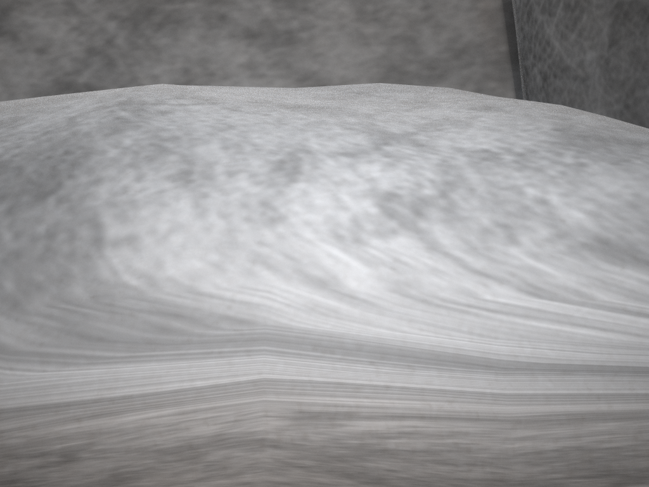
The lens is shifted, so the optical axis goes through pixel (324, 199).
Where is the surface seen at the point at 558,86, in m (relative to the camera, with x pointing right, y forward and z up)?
(0.16, 0.37, 0.08)

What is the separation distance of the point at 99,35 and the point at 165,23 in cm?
5

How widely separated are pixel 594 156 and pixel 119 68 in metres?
0.37

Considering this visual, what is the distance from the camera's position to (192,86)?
0.94ft

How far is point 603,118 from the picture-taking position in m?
0.22

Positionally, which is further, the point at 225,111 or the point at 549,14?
the point at 549,14

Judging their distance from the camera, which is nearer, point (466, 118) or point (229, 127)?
point (229, 127)

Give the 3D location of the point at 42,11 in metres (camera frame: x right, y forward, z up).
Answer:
(-0.22, 0.45, 0.15)

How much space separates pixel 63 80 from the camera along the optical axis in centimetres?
45

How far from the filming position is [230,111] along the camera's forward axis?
222 mm

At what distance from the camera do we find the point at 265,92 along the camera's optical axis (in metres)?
0.29

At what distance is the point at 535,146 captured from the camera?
0.19 m

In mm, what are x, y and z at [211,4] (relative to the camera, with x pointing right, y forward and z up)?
(-89, 441, 153)

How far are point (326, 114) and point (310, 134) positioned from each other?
1.2 inches

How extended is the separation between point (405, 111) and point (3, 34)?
14.4 inches

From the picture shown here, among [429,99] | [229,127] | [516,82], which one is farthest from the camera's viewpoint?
[516,82]

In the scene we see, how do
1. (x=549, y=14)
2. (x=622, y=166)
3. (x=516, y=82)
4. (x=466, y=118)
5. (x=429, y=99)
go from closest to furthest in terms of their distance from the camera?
(x=622, y=166), (x=466, y=118), (x=429, y=99), (x=549, y=14), (x=516, y=82)

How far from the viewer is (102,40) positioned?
44 centimetres

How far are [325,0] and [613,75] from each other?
0.71 ft

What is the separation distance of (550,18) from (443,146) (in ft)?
0.74

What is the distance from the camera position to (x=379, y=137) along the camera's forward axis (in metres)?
0.20

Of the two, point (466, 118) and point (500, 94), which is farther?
point (500, 94)

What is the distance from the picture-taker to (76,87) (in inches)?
17.5
